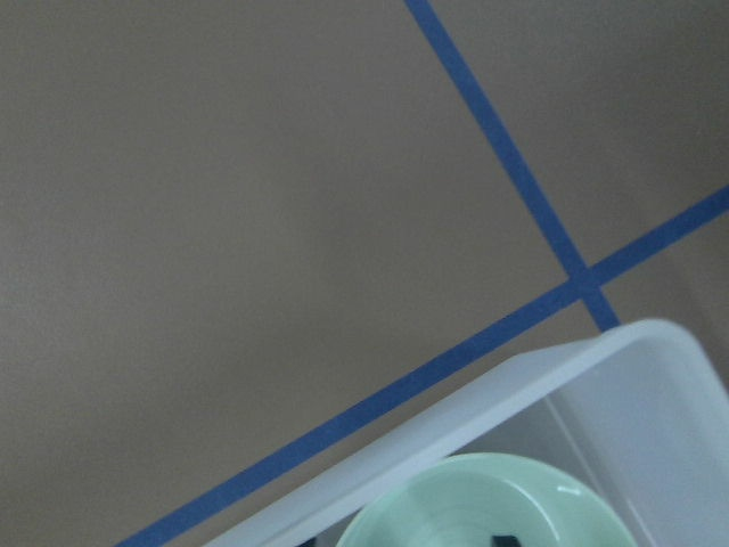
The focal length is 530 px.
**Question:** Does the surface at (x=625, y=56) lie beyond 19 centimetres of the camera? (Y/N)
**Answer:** Y

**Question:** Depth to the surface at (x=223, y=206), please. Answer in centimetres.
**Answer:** 23.3 centimetres

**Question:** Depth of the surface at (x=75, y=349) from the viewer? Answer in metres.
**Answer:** 0.225 metres

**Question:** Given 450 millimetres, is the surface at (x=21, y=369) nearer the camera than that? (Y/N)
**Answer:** Y

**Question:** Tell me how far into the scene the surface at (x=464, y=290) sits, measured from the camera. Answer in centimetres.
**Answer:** 23.1 centimetres

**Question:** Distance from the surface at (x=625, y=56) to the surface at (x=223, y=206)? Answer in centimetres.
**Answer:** 19.6 centimetres

